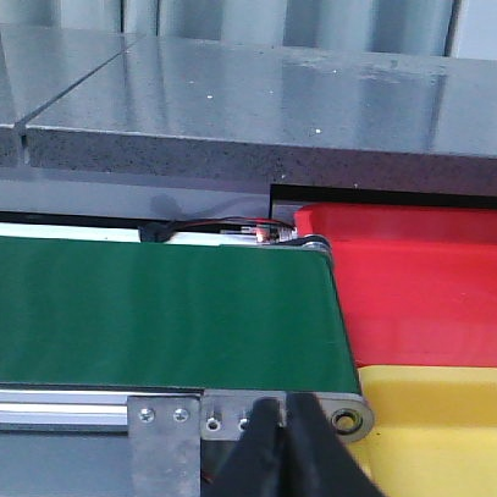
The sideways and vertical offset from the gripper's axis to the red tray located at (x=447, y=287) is 0.146 metres right and 0.121 metres down.
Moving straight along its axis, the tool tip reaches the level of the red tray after 0.393 metres.
